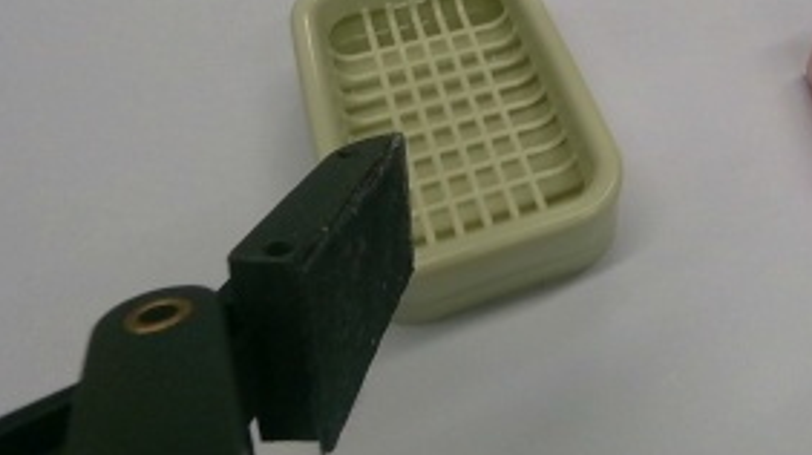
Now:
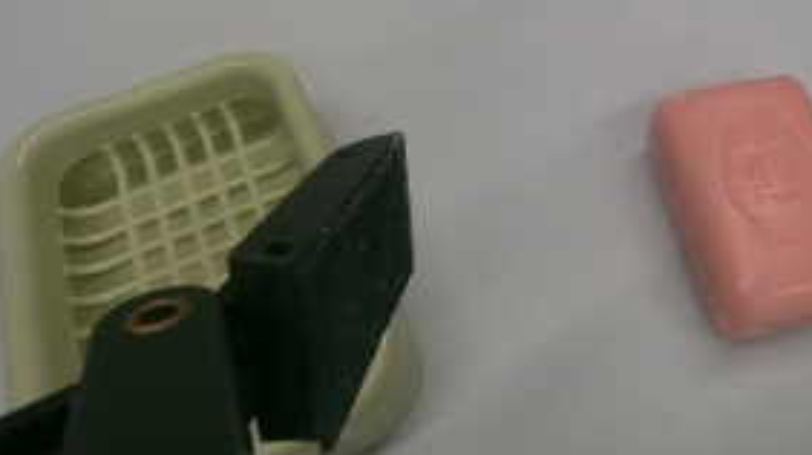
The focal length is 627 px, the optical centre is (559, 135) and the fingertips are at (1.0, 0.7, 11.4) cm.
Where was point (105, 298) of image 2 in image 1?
[368, 122]
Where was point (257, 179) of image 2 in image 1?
[484, 51]
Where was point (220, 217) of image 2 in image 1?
[455, 74]
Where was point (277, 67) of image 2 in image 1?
out of view
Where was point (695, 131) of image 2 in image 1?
out of view
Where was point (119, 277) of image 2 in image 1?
[376, 109]
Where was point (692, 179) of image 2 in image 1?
out of view
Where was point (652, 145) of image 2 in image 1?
out of view
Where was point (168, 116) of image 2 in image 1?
out of view
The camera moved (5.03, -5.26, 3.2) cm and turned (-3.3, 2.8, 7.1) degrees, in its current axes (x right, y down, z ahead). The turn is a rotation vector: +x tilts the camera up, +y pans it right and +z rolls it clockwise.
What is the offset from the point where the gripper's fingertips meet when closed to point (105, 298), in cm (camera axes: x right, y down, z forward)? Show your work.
Same point in image 1: (368, 122)
Lens distortion: small
Corrected for the turn = (368, 122) rotated by (3.3, -2.8, -7.1) degrees = (331, 111)
Shift in x = 331 - 105 = 226 px
Pixels from centre = 331 - 559 = -228 px
Depth = (focal length * move right - pixels from centre * move ahead) / shift = (627 * 5.03 - (-228) * 3.2) / 226 = (3153.81 - (-729.6)) / 226 = 3883.41 / 226 = 17.2 cm
Right of the camera = (x - centre x) * depth / focal length = (105 - 559) * 17.2 / 627 = -12.5 cm
Down from the camera = (y - centre y) * depth / focal length = (298 - 135) * 17.2 / 627 = 4.5 cm
Offset = (right, down, depth) - fingertips = (-12.5, 4.5, 17.2) - (1.0, 0.7, 11.4) = (-13.5, 3.8, 5.8) cm
Between the fingers? no
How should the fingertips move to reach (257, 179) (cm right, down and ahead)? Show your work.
Same point in image 1: (484, 51)
Lens distortion: small
Corrected for the turn = (484, 51) rotated by (3.3, -2.8, -7.1) degrees = (440, 25)
Shift in x = 440 - 257 = 183 px
Pixels from centre = 440 - 559 = -119 px
Depth = (focal length * move right - pixels from centre * move ahead) / shift = (627 * 5.03 - (-119) * 3.2) / 183 = (3153.81 - (-380.8)) / 183 = 3534.61 / 183 = 19.3 cm
Right of the camera = (x - centre x) * depth / focal length = (257 - 559) * 19.3 / 627 = -9.3 cm
Down from the camera = (y - centre y) * depth / focal length = (179 - 135) * 19.3 / 627 = 1.4 cm
Offset = (right, down, depth) - fingertips = (-9.3, 1.4, 19.3) - (1.0, 0.7, 11.4) = (-10.3, 0.7, 7.9) cm
Between the fingers? no
